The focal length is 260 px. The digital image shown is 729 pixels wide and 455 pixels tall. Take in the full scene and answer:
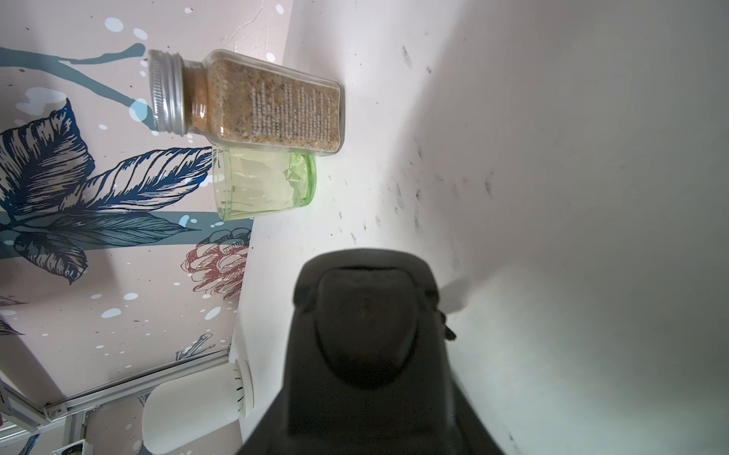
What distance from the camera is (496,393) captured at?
117 millimetres

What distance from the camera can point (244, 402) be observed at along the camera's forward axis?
1.798 ft

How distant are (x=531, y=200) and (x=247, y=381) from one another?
2.122ft

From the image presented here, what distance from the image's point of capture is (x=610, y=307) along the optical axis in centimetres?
8.3

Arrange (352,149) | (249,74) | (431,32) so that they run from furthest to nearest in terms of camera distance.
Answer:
(352,149), (249,74), (431,32)

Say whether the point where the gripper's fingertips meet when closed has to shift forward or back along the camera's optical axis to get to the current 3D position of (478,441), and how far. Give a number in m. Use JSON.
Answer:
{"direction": "back", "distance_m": 0.035}

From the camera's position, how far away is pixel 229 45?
0.31 meters

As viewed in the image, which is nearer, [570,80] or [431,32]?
[570,80]

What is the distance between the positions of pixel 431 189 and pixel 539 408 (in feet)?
0.33

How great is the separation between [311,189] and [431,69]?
0.15 meters

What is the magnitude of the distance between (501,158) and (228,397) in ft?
2.14

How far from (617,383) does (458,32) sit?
0.14 metres

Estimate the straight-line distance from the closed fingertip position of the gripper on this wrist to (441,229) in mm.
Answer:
73

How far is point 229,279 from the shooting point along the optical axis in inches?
24.63

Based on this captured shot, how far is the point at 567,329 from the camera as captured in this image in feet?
0.31

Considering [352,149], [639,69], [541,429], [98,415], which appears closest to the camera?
[639,69]

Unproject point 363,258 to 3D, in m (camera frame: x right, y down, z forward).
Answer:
(-0.001, 0.009, 0.075)

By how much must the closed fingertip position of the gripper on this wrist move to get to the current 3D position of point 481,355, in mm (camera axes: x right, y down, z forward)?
(54, 7, 26)

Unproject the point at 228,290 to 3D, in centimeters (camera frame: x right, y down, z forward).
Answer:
(-35.5, 15.9, 65.7)

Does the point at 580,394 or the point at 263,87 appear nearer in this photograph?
the point at 580,394

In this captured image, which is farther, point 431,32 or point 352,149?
point 352,149

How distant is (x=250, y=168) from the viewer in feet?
0.66

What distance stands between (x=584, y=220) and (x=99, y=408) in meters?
1.11

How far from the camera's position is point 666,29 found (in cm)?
7.0

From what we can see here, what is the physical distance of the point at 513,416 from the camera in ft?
0.36

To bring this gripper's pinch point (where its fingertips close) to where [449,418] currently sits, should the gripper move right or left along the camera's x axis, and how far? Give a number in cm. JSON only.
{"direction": "right", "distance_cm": 1.7}

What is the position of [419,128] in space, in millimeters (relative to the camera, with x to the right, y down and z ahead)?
(30, -49, 141)
